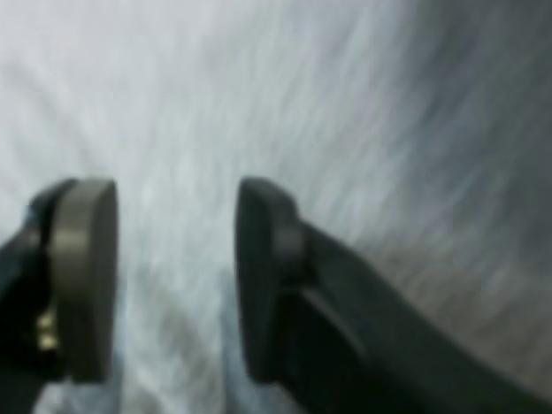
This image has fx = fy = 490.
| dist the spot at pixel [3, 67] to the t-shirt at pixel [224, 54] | 9.3 cm |
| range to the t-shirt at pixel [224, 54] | 16.6 cm |
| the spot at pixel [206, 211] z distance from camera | 15.8 cm |
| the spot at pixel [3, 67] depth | 18.2 cm |
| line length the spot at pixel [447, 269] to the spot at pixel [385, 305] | 7.5 cm |
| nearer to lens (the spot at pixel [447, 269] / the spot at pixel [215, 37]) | the spot at pixel [447, 269] |
